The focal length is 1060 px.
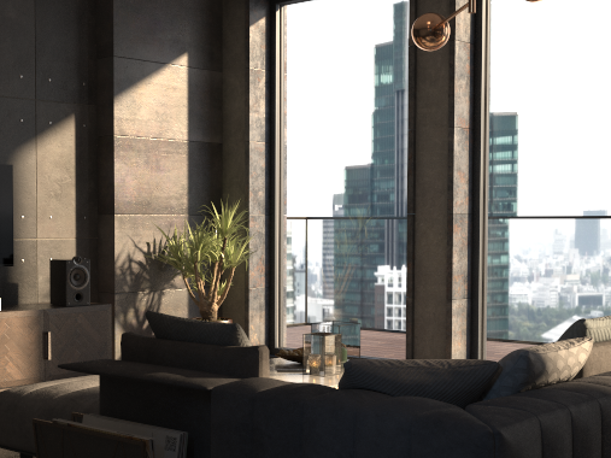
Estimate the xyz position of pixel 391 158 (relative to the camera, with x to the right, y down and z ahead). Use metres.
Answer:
(0.64, -0.53, 8.22)

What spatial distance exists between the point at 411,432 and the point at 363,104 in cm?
545

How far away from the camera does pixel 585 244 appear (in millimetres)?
7241

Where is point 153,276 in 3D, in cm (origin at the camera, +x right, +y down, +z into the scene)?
(-120, 38, 835)

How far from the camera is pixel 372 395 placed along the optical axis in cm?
341

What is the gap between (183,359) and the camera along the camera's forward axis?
4.07 metres

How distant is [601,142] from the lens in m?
7.17

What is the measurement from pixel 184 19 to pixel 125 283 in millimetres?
2199

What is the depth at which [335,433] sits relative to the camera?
10.9 ft

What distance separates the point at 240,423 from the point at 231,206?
17.7ft

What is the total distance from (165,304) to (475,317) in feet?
8.02

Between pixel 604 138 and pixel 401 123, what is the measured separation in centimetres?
158

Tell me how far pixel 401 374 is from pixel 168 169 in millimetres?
5254

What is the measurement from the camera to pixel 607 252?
7143mm

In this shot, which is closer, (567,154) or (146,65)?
(567,154)

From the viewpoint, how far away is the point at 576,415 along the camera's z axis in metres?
3.39

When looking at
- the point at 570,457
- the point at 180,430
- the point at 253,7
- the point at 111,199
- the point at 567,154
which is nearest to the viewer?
the point at 570,457

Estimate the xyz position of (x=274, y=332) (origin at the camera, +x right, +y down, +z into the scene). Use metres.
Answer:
(-0.27, 0.87, 8.90)

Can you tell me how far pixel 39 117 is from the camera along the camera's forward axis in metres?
7.72

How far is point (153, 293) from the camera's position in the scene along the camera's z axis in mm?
8351

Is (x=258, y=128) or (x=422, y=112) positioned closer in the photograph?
(x=422, y=112)

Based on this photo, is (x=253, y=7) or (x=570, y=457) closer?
(x=570, y=457)

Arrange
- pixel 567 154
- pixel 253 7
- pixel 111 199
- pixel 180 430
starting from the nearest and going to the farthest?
pixel 180 430, pixel 567 154, pixel 111 199, pixel 253 7
